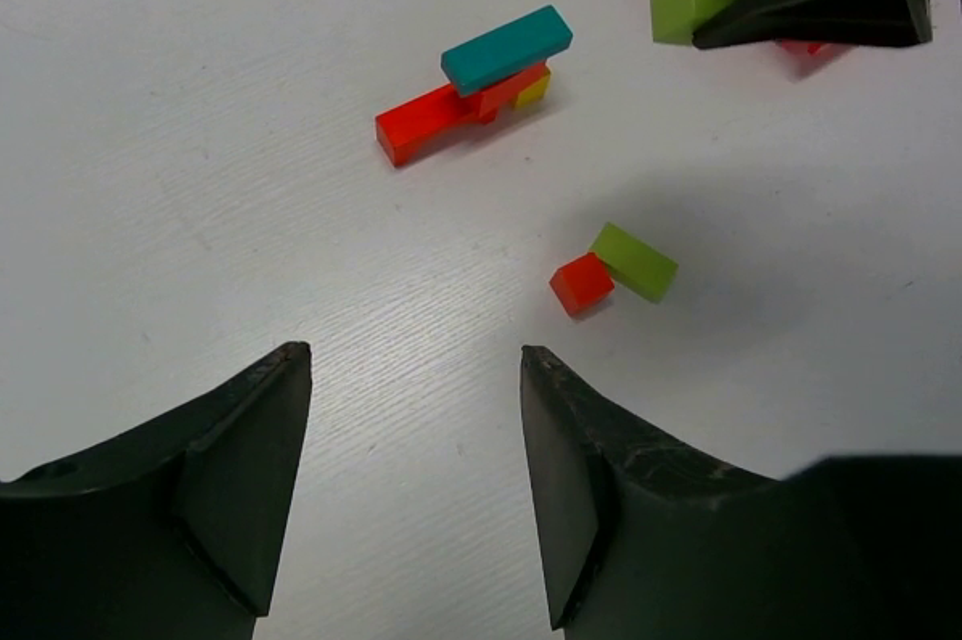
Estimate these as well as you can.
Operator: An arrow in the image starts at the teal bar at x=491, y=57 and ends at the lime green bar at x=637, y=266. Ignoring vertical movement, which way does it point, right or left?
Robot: right
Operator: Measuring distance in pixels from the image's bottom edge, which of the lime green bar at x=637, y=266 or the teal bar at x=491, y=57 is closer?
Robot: the lime green bar
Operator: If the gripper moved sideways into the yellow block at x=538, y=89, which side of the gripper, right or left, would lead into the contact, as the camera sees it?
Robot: right
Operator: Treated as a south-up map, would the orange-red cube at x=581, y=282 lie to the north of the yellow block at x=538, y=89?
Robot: yes
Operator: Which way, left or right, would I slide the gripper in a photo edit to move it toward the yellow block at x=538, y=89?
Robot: right
